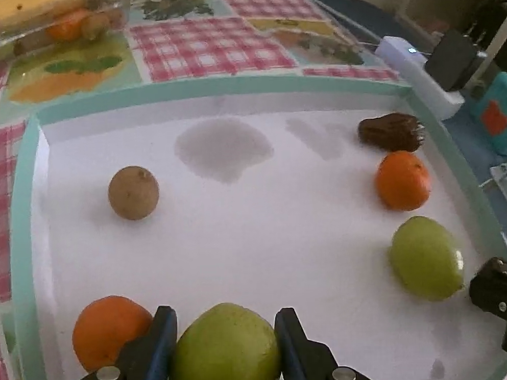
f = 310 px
Question: Should someone behind the camera, looking the same way, grab the small brown fruit @ (133, 187) with their left or right hand to avoid reaching across their body?
Answer: left

Question: True or false: from the camera, it is false that the green fruit @ (223, 378) is right of the small brown fruit @ (133, 187)?
Answer: false

Question: A tool is carried from the dark brown fruit @ (393, 132) straight over to the green fruit @ (223, 378). Does it head right or left in the picture?
Answer: left

Question: If a lamp at the camera lit two equally pale objects, which would get more light, the green fruit @ (223, 378) or the dark brown fruit @ (393, 132)?
Answer: the green fruit

Question: If the camera's view of one object were obstructed by the other after lining them up, which would be getting obstructed, the small brown fruit @ (133, 187) or the green fruit @ (223, 378)?
Answer: the small brown fruit

Question: In a y-up frame laid over the photo, is the y component of the offset vector from the small brown fruit @ (133, 187) toward the green fruit @ (223, 378) positive or negative?
Answer: negative

